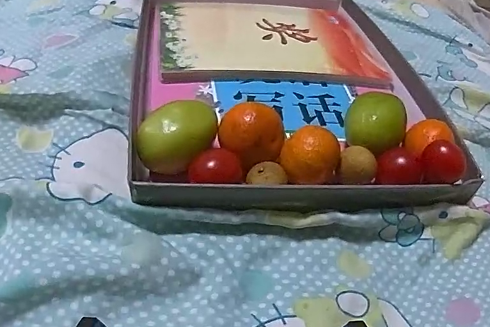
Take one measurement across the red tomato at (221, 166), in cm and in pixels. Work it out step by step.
Actual span ≈ 2.8 cm
Opposite edges: (189, 166), (241, 166)
Span in pixels = 241 − 189 = 52 px
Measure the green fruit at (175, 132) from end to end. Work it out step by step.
Actual span ≈ 4.9 cm
Opposite edges: (144, 163), (206, 104)
Span in pixels = √((206 − 144)² + (163 − 104)²) = 86 px
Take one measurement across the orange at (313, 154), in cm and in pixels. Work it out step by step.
Actual span ≈ 3.5 cm
Opposite edges: (280, 154), (340, 154)
Span in pixels = 340 − 280 = 60 px
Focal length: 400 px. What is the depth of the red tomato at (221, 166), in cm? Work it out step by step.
Distance from the camera = focal length × actual span ÷ span in pixels = 400 × 2.8 ÷ 52 = 21.5 cm
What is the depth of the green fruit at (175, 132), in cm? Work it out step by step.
Distance from the camera = focal length × actual span ÷ span in pixels = 400 × 4.9 ÷ 86 = 22.8 cm
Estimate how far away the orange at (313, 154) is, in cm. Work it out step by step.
Distance from the camera = focal length × actual span ÷ span in pixels = 400 × 3.5 ÷ 60 = 23.3 cm
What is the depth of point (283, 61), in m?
0.308
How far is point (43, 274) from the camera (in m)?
0.171
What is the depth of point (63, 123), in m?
0.252
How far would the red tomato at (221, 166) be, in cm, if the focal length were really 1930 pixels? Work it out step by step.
Distance from the camera = focal length × actual span ÷ span in pixels = 1930 × 2.8 ÷ 52 = 103.9 cm
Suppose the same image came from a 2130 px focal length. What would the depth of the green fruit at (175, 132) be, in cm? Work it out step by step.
Distance from the camera = focal length × actual span ÷ span in pixels = 2130 × 4.9 ÷ 86 = 121.4 cm
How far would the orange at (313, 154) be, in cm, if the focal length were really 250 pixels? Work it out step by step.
Distance from the camera = focal length × actual span ÷ span in pixels = 250 × 3.5 ÷ 60 = 14.6 cm
